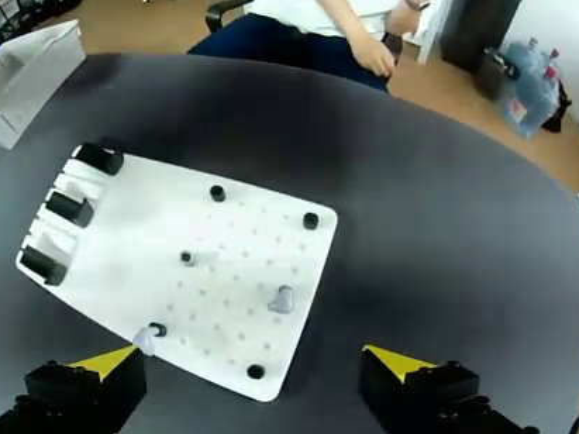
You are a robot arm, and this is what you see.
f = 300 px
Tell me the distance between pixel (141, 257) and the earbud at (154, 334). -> 3in
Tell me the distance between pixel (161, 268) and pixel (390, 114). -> 11in
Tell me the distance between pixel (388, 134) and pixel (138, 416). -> 14in
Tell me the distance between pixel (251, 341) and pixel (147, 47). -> 84in
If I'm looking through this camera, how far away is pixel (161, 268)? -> 9in
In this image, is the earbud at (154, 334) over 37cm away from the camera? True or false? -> false
